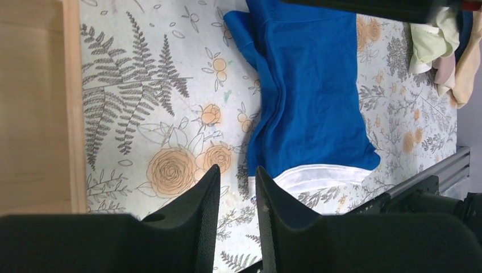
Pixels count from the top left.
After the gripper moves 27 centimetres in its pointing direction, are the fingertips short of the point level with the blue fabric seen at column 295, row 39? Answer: no
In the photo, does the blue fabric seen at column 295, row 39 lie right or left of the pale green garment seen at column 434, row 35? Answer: left
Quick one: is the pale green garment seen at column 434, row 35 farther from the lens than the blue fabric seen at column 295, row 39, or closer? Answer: farther
